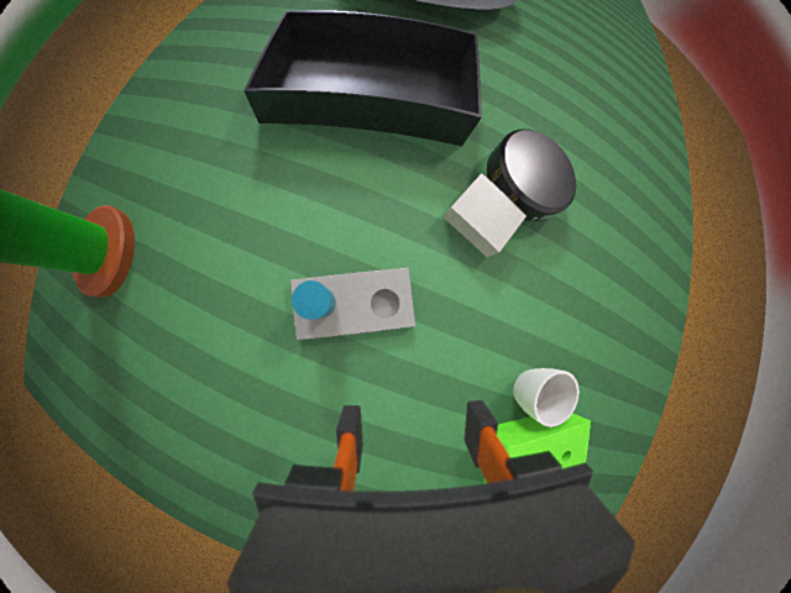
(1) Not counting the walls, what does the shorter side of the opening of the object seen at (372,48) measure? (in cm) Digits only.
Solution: 11
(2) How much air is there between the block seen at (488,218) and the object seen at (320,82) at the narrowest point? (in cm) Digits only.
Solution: 4
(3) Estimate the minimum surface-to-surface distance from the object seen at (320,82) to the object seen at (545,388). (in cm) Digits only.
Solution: 21
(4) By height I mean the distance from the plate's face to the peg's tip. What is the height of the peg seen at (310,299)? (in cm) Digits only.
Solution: 5
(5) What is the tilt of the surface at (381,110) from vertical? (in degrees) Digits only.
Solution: 0
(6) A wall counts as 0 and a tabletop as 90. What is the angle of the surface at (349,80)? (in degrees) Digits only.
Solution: 90
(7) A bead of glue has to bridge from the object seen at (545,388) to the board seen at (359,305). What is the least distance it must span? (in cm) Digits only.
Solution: 10
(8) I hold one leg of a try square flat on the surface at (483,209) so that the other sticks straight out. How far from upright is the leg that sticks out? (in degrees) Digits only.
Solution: 0
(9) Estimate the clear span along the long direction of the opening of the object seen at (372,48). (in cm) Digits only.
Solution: 19
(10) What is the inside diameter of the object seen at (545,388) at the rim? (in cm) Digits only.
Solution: 4
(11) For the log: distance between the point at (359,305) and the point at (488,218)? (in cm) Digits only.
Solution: 12
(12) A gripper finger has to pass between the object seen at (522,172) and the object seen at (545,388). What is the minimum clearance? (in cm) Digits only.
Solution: 13
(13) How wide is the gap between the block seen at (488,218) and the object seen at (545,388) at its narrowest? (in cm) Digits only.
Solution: 10
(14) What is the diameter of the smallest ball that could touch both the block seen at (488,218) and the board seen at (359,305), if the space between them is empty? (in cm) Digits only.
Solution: 6
